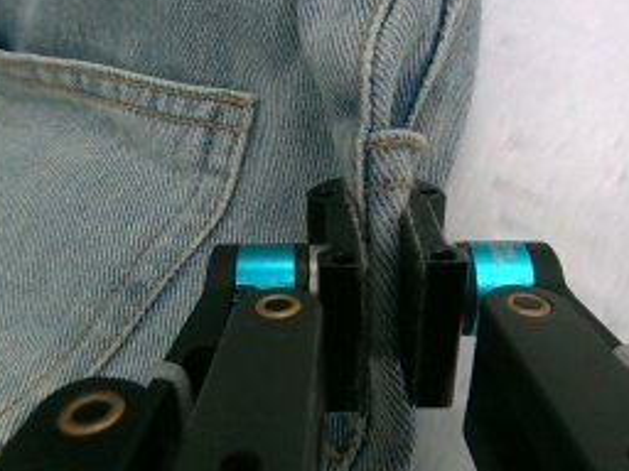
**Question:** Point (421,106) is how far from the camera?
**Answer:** 11.3 cm

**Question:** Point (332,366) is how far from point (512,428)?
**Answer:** 2.9 cm

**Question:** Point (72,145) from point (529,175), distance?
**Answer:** 12.4 cm

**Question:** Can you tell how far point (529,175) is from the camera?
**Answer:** 12.2 cm

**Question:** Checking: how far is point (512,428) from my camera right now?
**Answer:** 6.5 cm

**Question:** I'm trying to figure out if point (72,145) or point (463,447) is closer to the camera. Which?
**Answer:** point (463,447)

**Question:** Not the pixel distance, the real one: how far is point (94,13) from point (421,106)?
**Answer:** 9.8 cm

